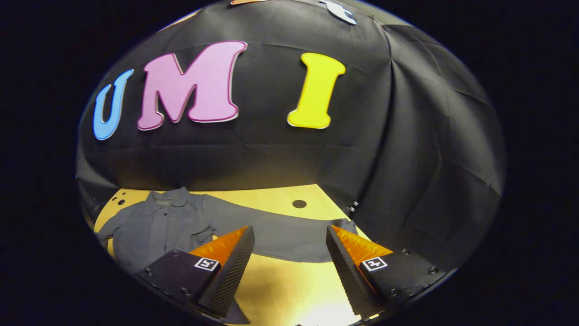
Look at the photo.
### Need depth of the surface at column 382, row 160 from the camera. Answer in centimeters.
61.4 centimetres

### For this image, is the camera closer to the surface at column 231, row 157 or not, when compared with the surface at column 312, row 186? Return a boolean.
true

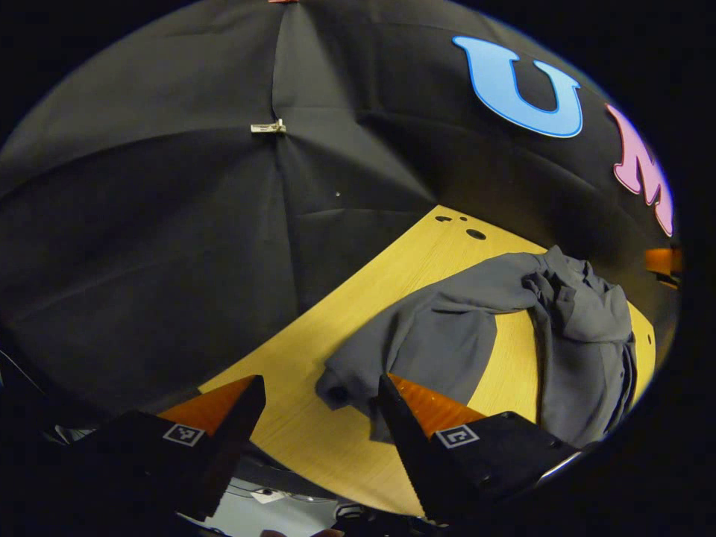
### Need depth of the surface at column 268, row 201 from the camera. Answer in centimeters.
58.3 centimetres

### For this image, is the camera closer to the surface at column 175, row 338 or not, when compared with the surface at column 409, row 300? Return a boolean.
false

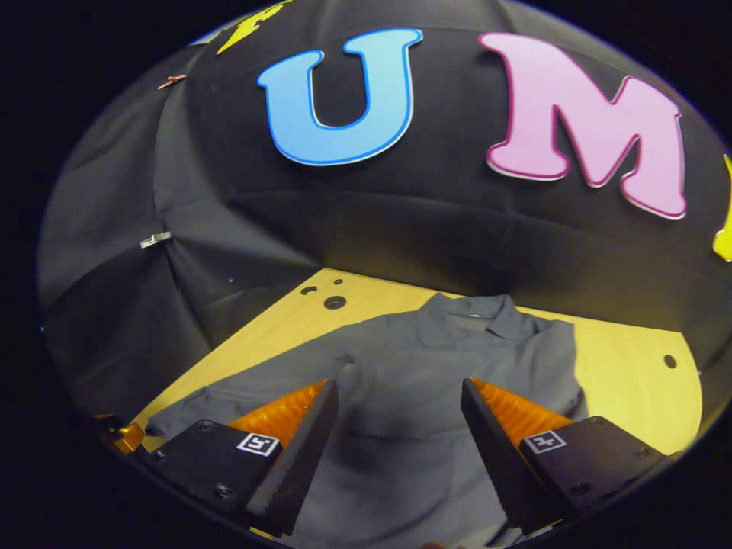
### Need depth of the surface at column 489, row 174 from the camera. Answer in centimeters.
30.2 centimetres

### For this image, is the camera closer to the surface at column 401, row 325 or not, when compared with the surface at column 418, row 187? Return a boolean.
false

